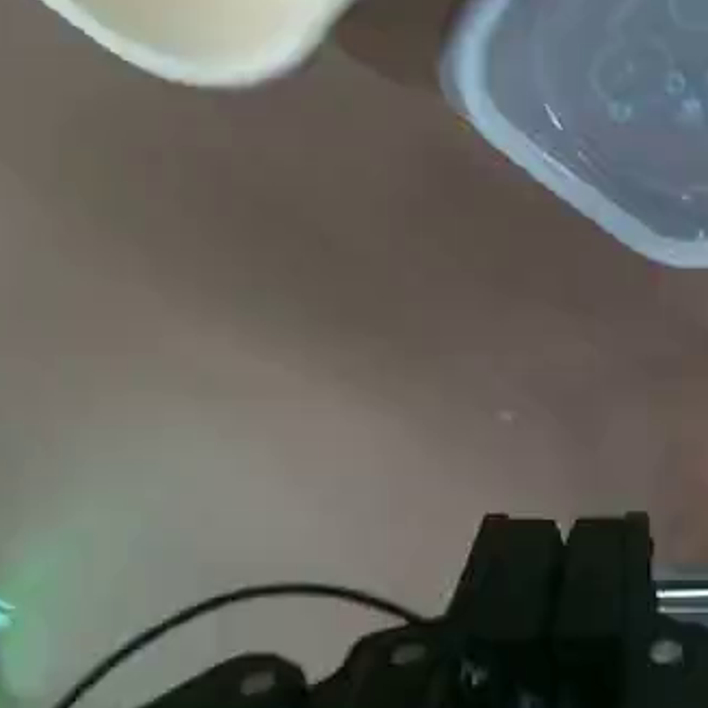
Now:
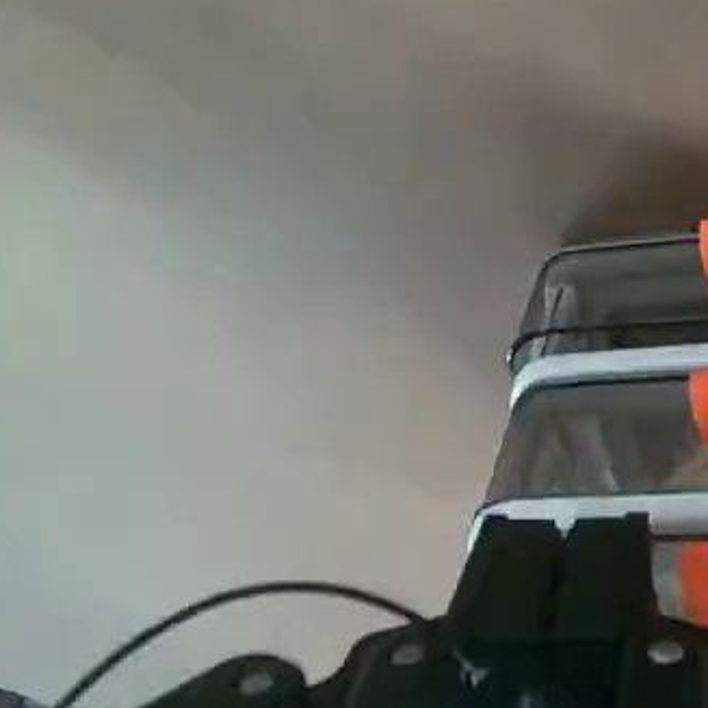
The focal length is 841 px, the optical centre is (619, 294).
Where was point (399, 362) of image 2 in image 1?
hidden
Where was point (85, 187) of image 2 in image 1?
[311, 514]
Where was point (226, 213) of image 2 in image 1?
[417, 538]
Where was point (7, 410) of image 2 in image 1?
[186, 650]
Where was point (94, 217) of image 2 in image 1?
[311, 532]
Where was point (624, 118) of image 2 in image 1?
out of view
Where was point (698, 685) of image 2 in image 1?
on the gripper
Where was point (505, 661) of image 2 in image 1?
on the gripper
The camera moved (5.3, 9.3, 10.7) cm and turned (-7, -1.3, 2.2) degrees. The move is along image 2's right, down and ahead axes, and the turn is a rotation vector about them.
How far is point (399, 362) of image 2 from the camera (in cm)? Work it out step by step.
Match in image 1: hidden, so can't triangulate
Depth by eye ≈ 31.5 cm
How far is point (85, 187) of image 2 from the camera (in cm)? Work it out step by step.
Match in image 1: (311, 514)
Lens distortion: small
Corrected for the turn = (311, 514) rotated by (7, 1.3, -2.2) degrees = (346, 417)
Disparity in x = 346 − 85 = 261 px
Pixels from centre = 346 − 619 = -273 px
Depth = (focal length × move right − pixels from centre × move ahead) / disparity = (841 × 5.3 − (-273) × 10.7) / 261 = (4457.3 − (-2921.1)) / 261 = 7378.4 / 261 = 28.3 cm
